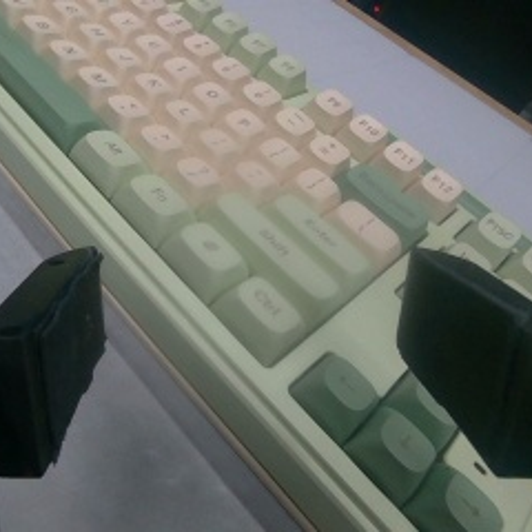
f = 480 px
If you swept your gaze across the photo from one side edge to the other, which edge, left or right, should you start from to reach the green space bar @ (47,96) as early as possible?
left
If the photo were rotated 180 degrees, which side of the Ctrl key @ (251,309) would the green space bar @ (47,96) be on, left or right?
right
